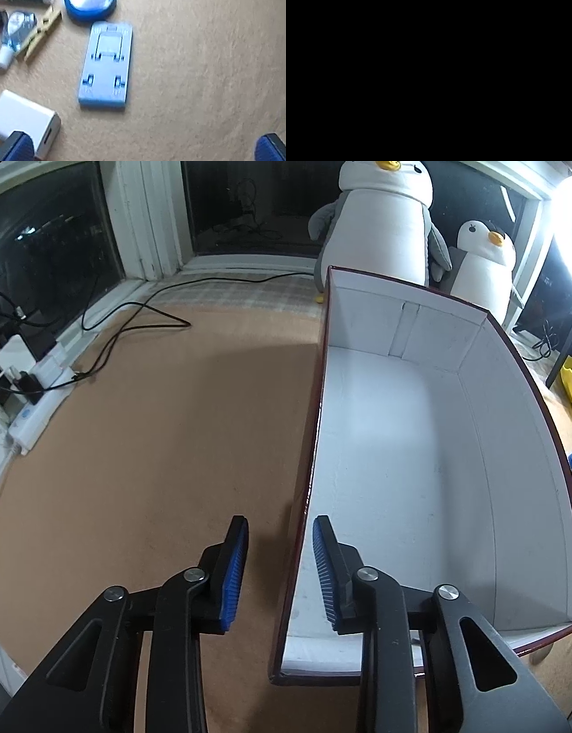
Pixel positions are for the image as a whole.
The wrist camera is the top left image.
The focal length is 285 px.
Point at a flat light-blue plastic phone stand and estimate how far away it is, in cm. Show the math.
Location: (105, 64)
Edge pixels: (83, 63), (129, 67)
Apparent span = sqrt((129 - 83)^2 + (67 - 63)^2) = 46 px
Real span: about 3.8 cm
Depth = focal length * real span / apparent span = 285 * 3.8 / 46 = 23.5 cm
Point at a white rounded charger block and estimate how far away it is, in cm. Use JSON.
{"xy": [19, 119], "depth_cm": 18.5}
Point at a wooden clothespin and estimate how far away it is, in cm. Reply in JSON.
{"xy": [43, 32], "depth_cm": 24.0}
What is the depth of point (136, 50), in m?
0.244
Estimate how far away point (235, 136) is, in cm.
20.3
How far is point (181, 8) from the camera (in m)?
0.269
